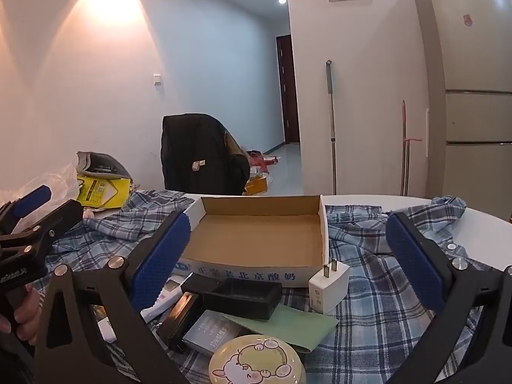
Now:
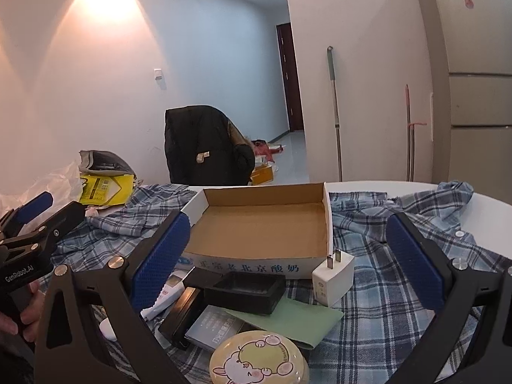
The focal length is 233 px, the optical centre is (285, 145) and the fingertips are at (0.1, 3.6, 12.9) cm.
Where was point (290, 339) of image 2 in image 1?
[288, 343]
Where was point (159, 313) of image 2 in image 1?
[156, 316]
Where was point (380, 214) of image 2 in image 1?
[375, 227]
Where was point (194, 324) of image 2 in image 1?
[192, 327]
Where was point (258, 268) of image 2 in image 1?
[255, 276]
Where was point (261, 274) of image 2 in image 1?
[258, 281]
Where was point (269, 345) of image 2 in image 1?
[267, 349]
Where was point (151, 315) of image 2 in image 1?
[148, 318]
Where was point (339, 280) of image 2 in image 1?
[335, 288]
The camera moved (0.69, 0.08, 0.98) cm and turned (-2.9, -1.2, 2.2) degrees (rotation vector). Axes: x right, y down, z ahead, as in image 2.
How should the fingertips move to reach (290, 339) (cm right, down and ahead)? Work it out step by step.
Same point in image 1: (288, 343)
Lens distortion: too large to triangulate
Depth ≈ 13.8 cm
Right of the camera ≈ 0.4 cm
Down from the camera ≈ 15.5 cm
From the fingertips = (right, down, depth) - fingertips = (0.4, 15.5, 13.8) - (0.1, 3.6, 12.9) = (0.3, 11.9, 0.9) cm
If I closed now, would that point be between the fingertips? no
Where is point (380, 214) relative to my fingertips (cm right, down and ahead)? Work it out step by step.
Same point in image 1: (375, 227)
Lens distortion: too large to triangulate
Depth ≈ 32.4 cm
Right of the camera ≈ 14.5 cm
Down from the camera ≈ 10.5 cm
From the fingertips = (right, down, depth) - fingertips = (14.5, 10.5, 32.4) - (0.1, 3.6, 12.9) = (14.4, 6.9, 19.5) cm
If I closed now, would that point be between the fingertips? no
